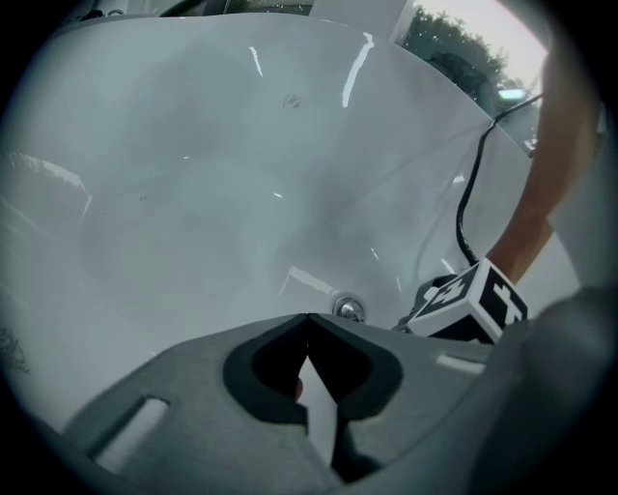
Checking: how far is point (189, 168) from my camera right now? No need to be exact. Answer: 285 mm
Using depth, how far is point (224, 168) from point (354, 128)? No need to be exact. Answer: 306 mm
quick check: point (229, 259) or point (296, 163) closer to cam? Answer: point (229, 259)
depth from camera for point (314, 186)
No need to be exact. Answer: 290 mm
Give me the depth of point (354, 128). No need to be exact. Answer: 259 mm
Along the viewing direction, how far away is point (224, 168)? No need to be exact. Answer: 288 mm
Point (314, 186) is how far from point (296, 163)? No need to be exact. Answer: 62 mm
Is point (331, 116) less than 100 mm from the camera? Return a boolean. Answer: false
